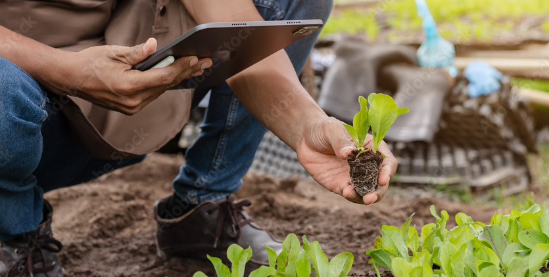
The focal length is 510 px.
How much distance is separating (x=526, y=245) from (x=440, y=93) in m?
2.29

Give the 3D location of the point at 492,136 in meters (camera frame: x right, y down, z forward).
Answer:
(1.40, -0.01, 3.32)

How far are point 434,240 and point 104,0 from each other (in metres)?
1.11

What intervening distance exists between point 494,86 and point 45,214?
284 cm

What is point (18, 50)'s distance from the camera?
1.17m

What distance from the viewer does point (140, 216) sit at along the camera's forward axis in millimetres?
2212

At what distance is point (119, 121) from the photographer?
1.41 meters

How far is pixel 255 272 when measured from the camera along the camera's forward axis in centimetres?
97

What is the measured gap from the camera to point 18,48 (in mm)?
1174

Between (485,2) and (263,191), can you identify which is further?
(485,2)

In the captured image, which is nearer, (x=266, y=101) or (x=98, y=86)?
(x=98, y=86)

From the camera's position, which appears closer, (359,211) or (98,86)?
(98,86)

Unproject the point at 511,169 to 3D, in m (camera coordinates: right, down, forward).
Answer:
(1.51, 0.19, 3.29)

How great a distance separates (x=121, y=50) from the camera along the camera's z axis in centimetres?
112

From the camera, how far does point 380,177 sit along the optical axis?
42.2 inches

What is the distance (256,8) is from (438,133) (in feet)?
7.15

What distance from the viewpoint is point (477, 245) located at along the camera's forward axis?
1.06 metres

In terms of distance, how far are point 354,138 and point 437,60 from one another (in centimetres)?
263

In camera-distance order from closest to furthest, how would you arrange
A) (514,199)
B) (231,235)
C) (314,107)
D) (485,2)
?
(314,107), (231,235), (514,199), (485,2)

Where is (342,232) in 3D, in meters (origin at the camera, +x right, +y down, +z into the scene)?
(0.26, 0.35, 1.91)

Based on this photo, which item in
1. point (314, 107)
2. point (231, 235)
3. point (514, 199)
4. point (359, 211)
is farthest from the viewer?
point (514, 199)

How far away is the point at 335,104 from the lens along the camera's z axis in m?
3.15

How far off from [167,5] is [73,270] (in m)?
0.92
